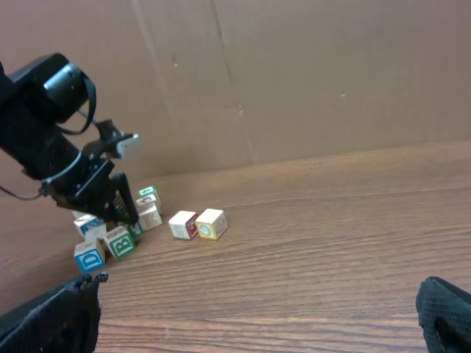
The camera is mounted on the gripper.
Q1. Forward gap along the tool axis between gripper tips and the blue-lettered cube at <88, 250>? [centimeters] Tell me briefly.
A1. Approximately 27.5 cm.

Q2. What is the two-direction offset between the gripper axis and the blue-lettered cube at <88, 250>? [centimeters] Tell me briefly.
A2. The gripper should go 24.3 cm left and 20.0 cm down.

